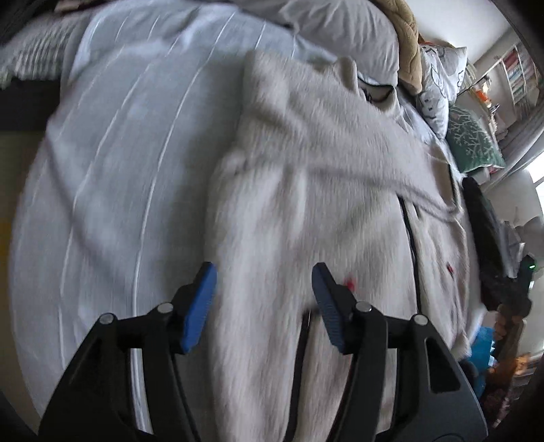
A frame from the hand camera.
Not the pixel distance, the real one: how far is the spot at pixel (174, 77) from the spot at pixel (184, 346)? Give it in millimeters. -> 257 mm.
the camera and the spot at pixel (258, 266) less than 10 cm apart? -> No.
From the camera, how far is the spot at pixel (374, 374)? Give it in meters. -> 0.042 m.
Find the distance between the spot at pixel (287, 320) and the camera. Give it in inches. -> 5.9 in.
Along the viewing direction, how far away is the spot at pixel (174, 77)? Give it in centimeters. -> 18.7 cm.
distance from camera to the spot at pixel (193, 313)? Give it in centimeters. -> 7.6 cm.
